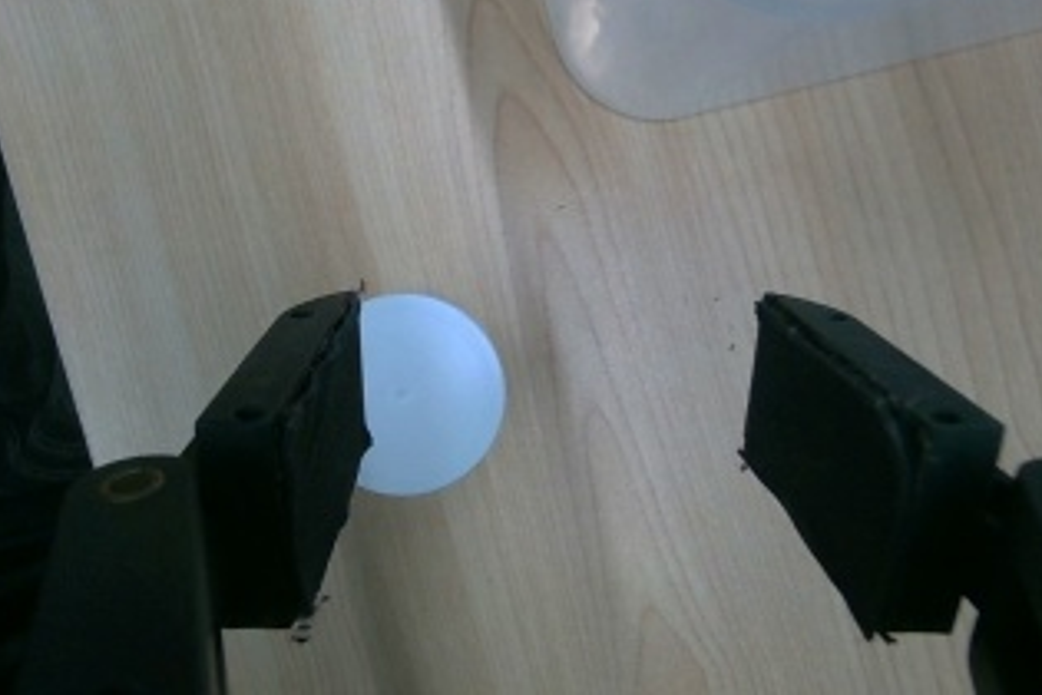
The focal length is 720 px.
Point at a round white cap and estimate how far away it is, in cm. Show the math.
Position in the image: (434, 398)
Opposite edges: (430, 492), (434, 300)
Size in pixels = √((434 − 430)² + (492 − 300)²) = 192 px
Physical size ≈ 5.1 cm
Depth = focal length × physical size / size in pixels = 720 × 5.1 / 192 = 19.1 cm
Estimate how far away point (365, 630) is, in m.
0.194
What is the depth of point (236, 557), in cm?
7.2
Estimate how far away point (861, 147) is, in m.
0.202
